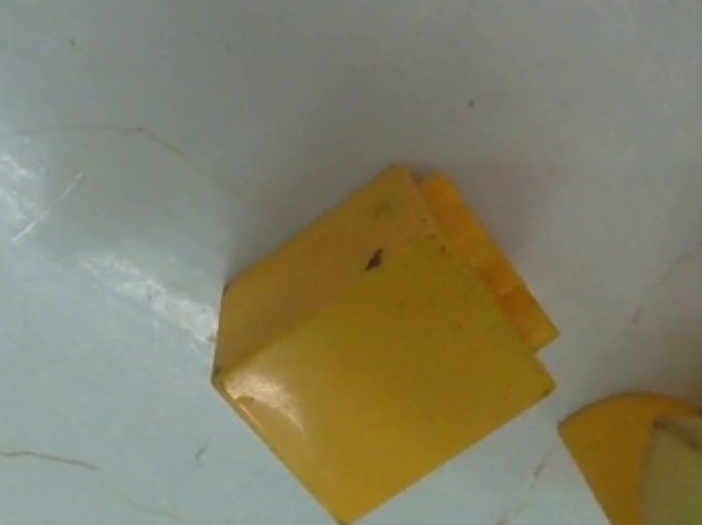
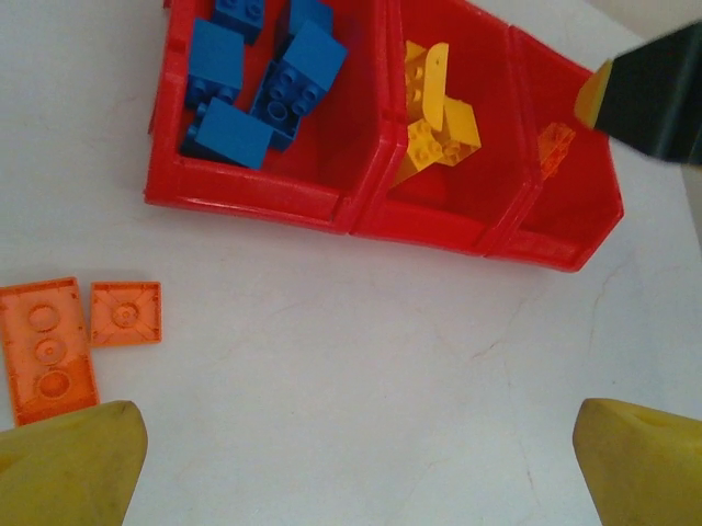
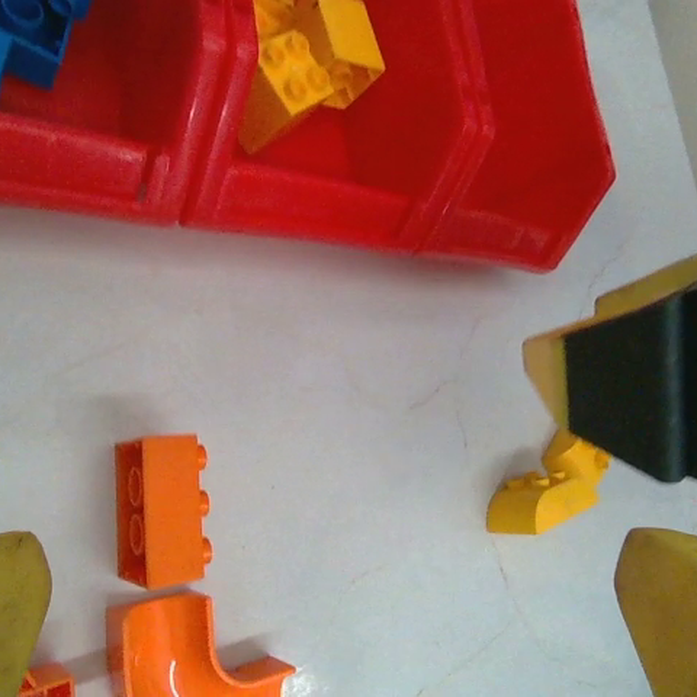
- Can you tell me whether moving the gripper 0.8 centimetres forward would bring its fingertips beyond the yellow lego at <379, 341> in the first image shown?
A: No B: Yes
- A: No
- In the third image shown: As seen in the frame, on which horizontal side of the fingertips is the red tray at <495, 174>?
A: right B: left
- A: right
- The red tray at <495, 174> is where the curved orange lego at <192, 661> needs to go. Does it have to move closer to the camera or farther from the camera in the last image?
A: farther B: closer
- A: farther
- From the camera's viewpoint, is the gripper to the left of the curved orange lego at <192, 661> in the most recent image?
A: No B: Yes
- A: No
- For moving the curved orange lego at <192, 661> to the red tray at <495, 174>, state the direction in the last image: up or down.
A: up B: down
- A: up
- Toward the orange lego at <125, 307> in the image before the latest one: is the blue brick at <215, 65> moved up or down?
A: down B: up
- A: down
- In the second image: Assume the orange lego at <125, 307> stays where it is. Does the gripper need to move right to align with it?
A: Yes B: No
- B: No
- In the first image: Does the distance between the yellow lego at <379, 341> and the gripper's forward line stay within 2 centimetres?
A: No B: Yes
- B: Yes
